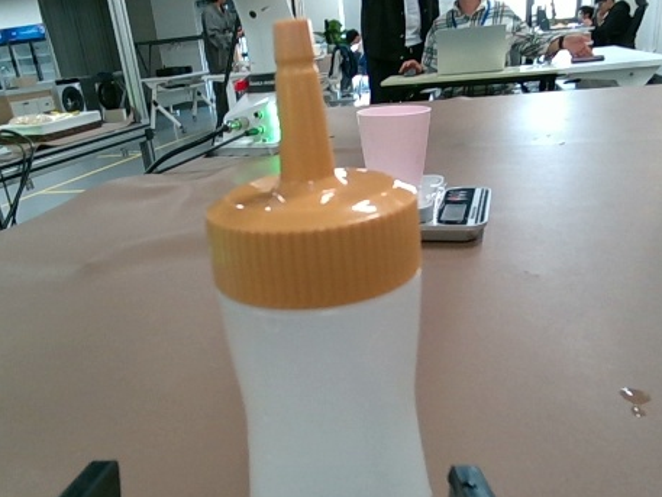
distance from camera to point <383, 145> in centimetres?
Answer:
Around 57cm.
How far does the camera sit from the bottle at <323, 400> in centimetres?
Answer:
Around 13cm.
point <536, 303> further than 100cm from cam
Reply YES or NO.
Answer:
NO.
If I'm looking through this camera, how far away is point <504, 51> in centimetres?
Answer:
Around 262cm.
